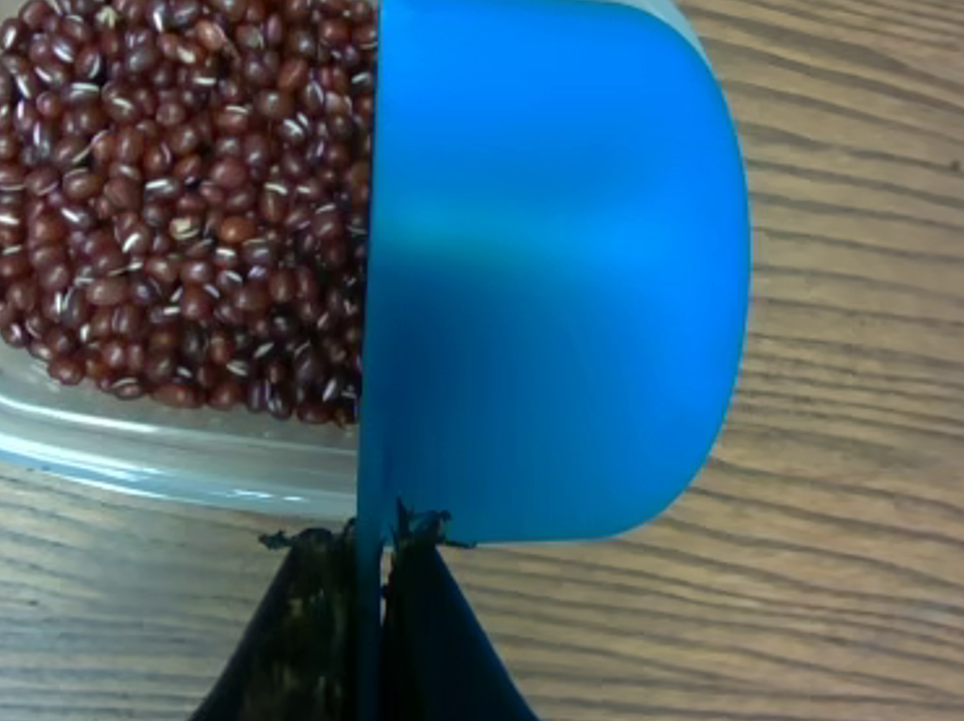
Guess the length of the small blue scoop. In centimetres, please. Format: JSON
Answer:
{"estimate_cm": 6.7}
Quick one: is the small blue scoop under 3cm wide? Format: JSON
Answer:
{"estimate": false}
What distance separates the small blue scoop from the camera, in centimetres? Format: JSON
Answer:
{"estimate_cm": 9.7}
